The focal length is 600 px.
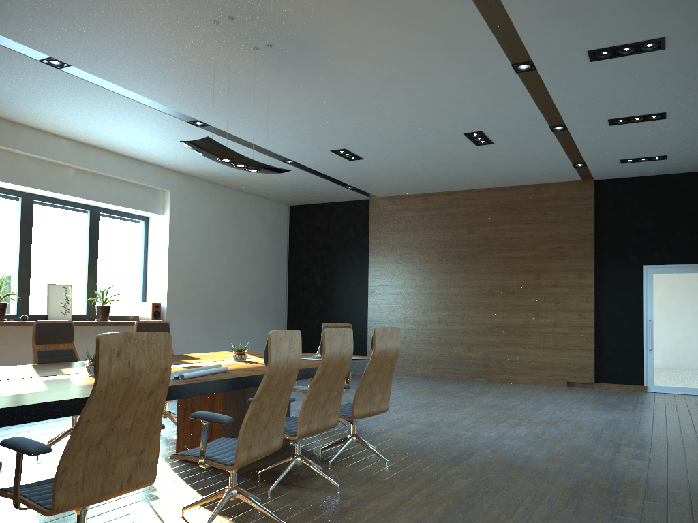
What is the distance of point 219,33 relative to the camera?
5406 mm

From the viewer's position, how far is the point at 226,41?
18.3 feet

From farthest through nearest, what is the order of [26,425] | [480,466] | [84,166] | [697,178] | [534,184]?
1. [534,184]
2. [697,178]
3. [84,166]
4. [26,425]
5. [480,466]

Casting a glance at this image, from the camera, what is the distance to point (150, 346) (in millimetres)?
2661

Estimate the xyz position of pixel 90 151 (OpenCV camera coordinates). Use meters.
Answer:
(-3.90, -2.09, 9.13)

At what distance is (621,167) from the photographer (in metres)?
9.86

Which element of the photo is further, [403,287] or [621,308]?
[403,287]

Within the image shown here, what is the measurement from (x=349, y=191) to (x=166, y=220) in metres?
3.66

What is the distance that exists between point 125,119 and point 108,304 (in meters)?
3.46

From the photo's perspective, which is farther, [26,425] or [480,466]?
[26,425]

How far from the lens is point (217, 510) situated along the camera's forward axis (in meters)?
3.30

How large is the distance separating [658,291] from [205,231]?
8.12m

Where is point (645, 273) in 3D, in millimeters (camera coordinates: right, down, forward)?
(5076, -274, 10350)

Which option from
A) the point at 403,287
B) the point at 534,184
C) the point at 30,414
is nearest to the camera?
the point at 30,414

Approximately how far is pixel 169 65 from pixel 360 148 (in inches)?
140

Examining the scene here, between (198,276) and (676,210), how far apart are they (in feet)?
27.7

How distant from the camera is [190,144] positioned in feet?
16.1

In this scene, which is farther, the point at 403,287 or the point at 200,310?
the point at 403,287

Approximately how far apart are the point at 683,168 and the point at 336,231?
22.0 ft

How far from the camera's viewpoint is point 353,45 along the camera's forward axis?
18.3 feet

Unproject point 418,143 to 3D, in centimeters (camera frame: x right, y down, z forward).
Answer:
(100, -211, 871)

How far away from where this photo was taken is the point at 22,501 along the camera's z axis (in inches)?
98.9

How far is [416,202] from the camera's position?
12.3 meters
